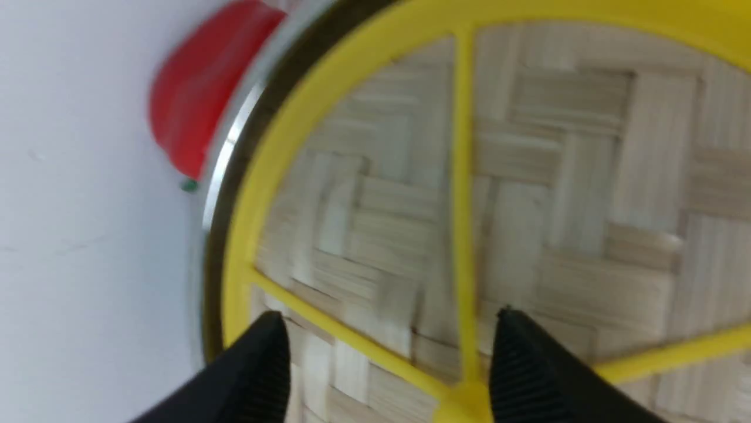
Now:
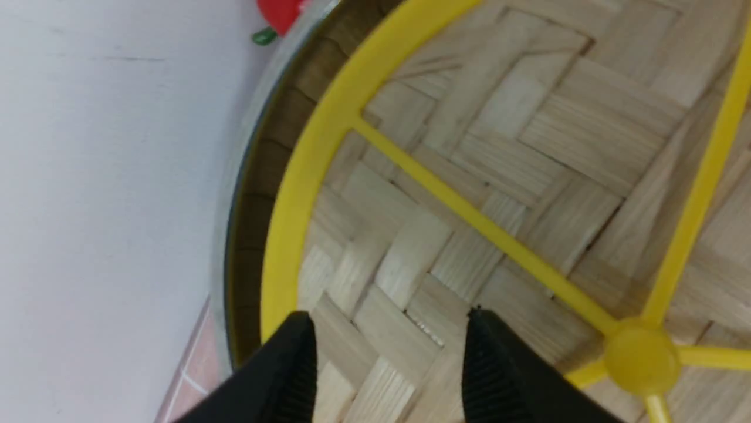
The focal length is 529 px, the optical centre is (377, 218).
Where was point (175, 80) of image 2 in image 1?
[123, 253]
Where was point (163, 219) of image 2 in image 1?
[155, 378]
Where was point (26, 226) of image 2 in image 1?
out of view
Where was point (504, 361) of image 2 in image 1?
on the gripper
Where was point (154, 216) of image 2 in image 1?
[145, 379]
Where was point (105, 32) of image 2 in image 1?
[42, 240]
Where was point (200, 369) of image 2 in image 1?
out of view
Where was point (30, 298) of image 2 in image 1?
out of view
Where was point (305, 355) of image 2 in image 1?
on the gripper
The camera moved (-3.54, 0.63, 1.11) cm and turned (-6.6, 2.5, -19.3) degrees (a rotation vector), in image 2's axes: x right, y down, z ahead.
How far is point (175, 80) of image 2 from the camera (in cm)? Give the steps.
In image 1: (123, 253)
Lens distortion: small
Without the rotation = (123, 253) rotated by (6.6, -2.5, 19.3) degrees = (105, 101)
Disparity in x = 105 − 175 = -70 px
Pixels from centre = 105 − 377 = -272 px
Depth = (focal length × move right − pixels from centre × move ahead) / disparity = (529 × (-3.54) − (-272) × 1.11) / (-70) = (-1872.66 − (-301.92)) / (-70) = -1570.74 / (-70) = 22.4 cm
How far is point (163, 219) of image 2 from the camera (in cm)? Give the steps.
In image 1: (155, 378)
Lens distortion: small
Without the rotation = (155, 378) rotated by (6.6, -2.5, 19.3) degrees = (102, 232)
Disparity in x = 102 − 163 = -61 px
Pixels from centre = 102 − 377 = -275 px
Depth = (focal length × move right − pixels from centre × move ahead) / disparity = (529 × (-3.54) − (-275) × 1.11) / (-61) = (-1872.66 − (-305.25)) / (-61) = -1567.41 / (-61) = 25.7 cm
